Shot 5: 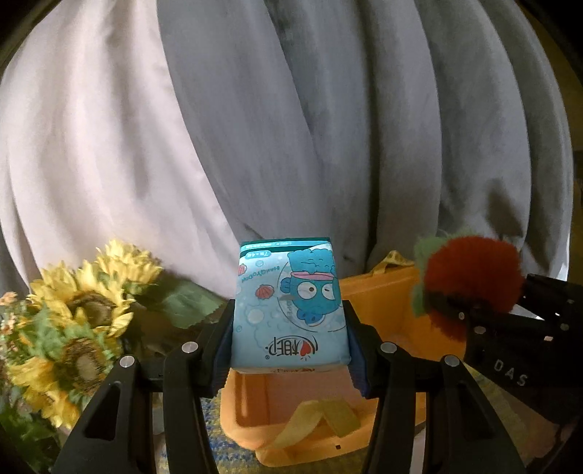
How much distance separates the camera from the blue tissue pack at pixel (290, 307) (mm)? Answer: 98 mm
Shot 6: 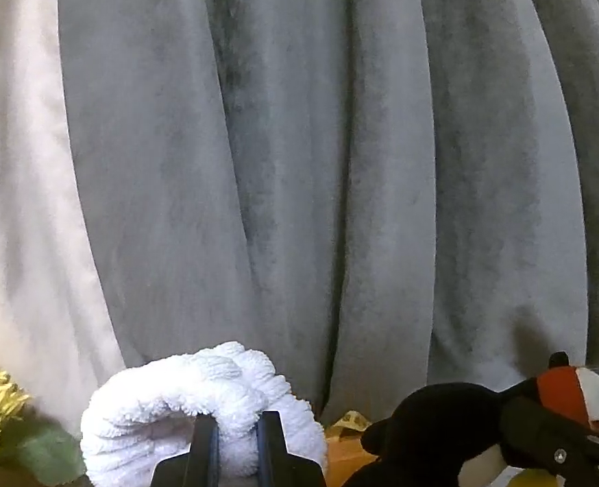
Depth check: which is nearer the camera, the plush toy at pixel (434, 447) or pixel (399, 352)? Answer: The plush toy at pixel (434, 447)
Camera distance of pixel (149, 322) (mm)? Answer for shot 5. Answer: 226 mm
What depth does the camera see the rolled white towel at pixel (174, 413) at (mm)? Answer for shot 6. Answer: 114 mm
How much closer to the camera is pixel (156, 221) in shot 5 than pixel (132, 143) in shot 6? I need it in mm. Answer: 84 mm
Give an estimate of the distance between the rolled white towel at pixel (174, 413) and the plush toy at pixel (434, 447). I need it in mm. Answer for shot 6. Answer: 103 mm
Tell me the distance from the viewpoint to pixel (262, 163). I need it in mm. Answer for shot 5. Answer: 228 mm
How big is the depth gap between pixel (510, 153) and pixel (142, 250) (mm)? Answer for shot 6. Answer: 54 mm
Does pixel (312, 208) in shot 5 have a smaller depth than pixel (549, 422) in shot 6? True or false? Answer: False
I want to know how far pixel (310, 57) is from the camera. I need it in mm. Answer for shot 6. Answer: 367 mm
